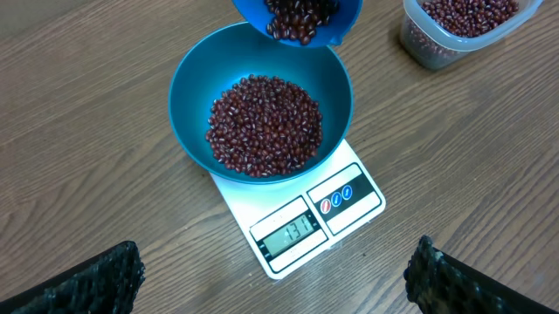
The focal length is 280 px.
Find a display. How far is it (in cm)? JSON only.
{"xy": [292, 232], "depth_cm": 30.5}
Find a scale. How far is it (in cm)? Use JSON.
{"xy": [298, 214], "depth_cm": 30.9}
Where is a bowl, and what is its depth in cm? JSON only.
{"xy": [236, 53], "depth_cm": 30.9}
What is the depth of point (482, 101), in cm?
37.7
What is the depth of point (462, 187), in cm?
33.8
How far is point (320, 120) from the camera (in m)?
0.309
